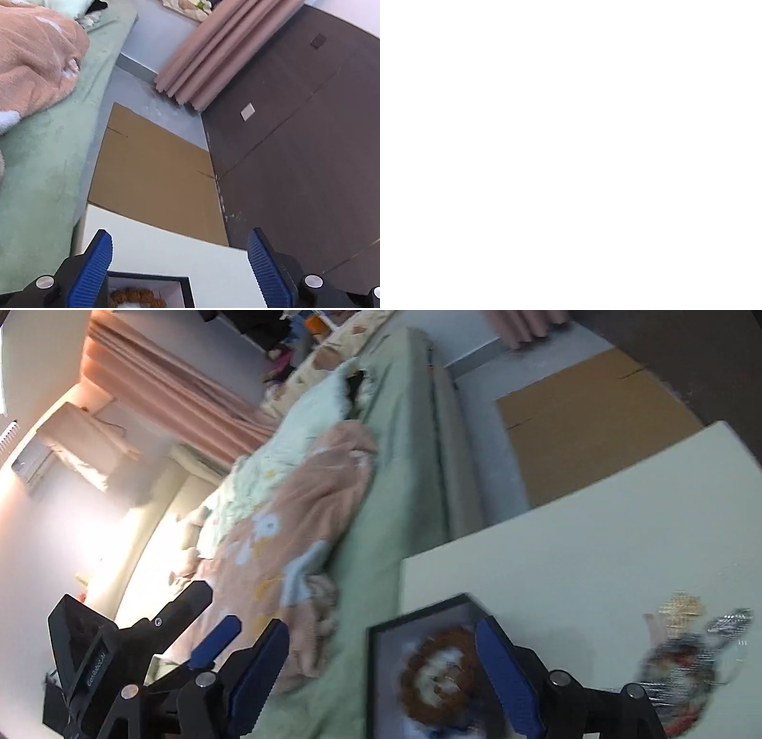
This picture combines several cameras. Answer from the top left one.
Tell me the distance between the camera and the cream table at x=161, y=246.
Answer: about 13.7 in
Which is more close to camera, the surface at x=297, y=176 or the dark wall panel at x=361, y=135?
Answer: the dark wall panel at x=361, y=135
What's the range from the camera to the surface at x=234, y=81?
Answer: about 69.6 in
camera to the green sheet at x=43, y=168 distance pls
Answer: about 11.9 in
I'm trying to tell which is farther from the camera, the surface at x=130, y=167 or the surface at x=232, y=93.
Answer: the surface at x=232, y=93
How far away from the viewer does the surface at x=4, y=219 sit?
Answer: about 8.6 in
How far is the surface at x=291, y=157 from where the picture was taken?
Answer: about 42.5 in
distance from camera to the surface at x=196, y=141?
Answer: about 64.5 in
